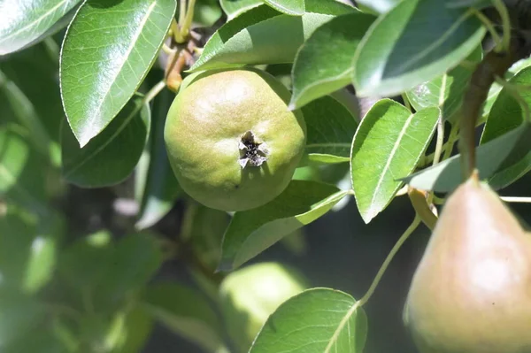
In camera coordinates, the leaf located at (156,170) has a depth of 55.6 cm.
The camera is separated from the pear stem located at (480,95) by 37.2 cm.
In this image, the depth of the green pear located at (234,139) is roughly 42.1 cm.
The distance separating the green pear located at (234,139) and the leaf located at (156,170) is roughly 14.3 cm.
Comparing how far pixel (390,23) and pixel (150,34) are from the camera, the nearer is pixel (390,23).
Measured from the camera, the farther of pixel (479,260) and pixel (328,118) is pixel (328,118).
